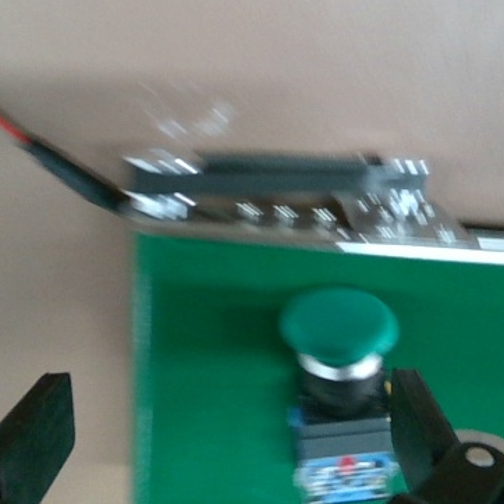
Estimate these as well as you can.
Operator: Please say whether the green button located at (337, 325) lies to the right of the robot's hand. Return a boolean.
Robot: True
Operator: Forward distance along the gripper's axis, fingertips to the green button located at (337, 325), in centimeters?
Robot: 4.7 centimeters.
